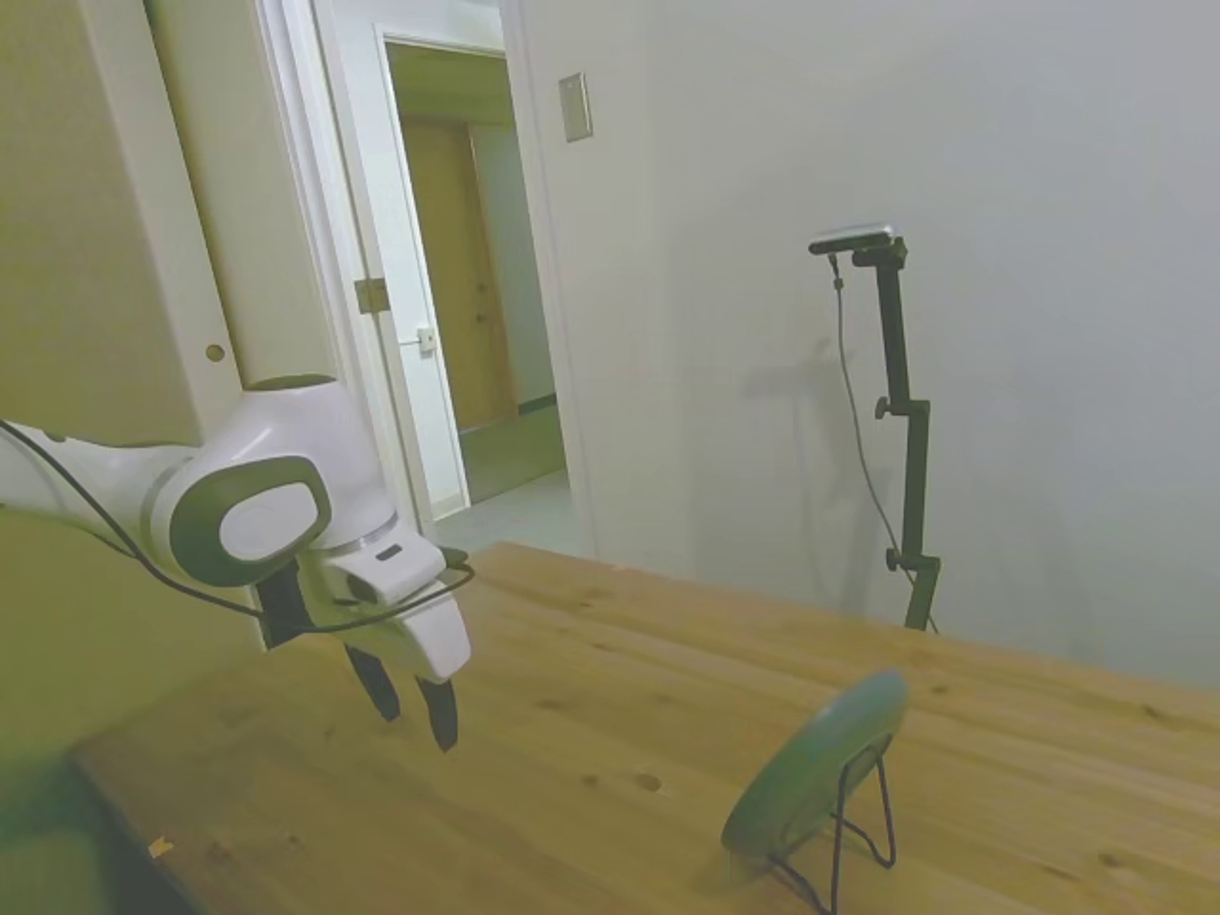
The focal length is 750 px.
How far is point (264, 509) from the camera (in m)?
0.520
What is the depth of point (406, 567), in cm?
59.1
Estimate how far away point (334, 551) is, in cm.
59.4
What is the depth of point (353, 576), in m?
0.587
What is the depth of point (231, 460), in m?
0.523
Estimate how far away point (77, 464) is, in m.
0.538
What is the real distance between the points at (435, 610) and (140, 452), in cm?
25.6
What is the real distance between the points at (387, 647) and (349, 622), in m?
0.054
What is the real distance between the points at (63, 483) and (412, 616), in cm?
26.2
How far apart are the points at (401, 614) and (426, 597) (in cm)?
2.4
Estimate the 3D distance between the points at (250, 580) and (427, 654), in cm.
14.3
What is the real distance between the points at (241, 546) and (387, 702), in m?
0.283
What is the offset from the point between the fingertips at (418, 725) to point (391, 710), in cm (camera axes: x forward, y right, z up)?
2.3, -3.2, 0.7
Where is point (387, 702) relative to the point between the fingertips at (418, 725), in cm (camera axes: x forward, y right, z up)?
1.9, -3.5, 1.5
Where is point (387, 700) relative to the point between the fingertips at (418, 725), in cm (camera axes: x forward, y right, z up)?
1.9, -3.4, 1.7
